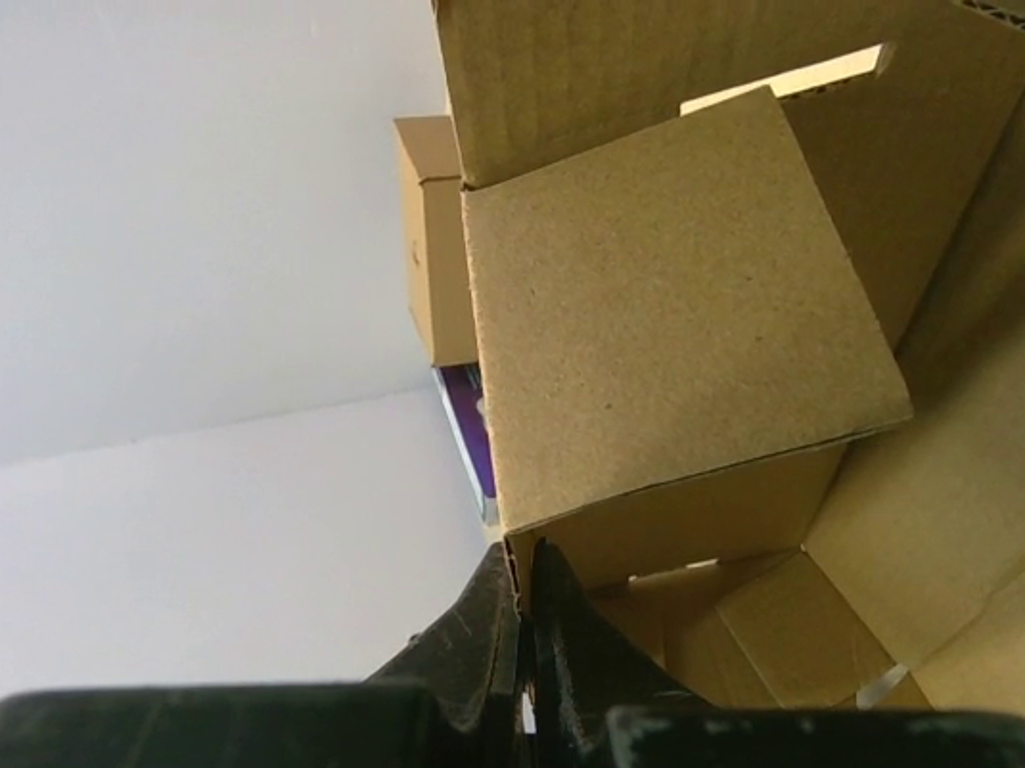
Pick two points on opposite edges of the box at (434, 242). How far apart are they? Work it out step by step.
Physical span ~ 19.5 cm
Edges: (423, 118), (446, 364)
Apparent span = sqrt((446 - 423)**2 + (364 - 118)**2) = 247 px
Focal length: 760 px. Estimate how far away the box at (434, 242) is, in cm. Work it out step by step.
Distance = focal length * physical span / apparent span = 760 * 19.5 / 247 = 60.0 cm
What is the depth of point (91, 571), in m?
0.862
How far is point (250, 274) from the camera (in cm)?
74.5
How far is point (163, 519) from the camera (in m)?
0.901
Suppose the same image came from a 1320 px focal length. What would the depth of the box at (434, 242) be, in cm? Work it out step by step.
Distance = focal length * physical span / apparent span = 1320 * 19.5 / 247 = 104.2 cm
